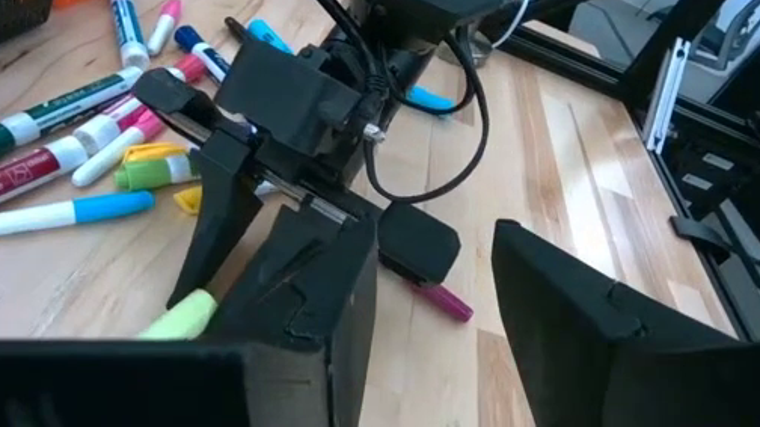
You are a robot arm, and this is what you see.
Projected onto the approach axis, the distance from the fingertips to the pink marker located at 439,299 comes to 15.4 cm.
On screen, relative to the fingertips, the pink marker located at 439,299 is lower.
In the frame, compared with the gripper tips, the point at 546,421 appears lower.
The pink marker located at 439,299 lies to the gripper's right.
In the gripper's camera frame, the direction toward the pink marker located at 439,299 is down.
